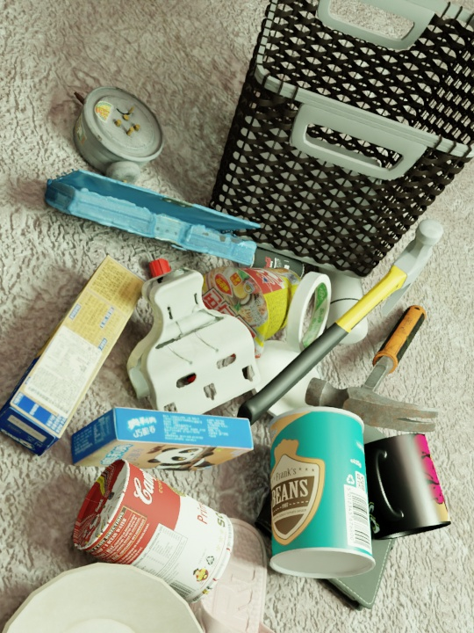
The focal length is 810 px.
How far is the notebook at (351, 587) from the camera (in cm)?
91.0
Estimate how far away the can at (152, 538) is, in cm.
72.2
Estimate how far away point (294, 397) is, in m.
0.908
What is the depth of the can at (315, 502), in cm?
81.1
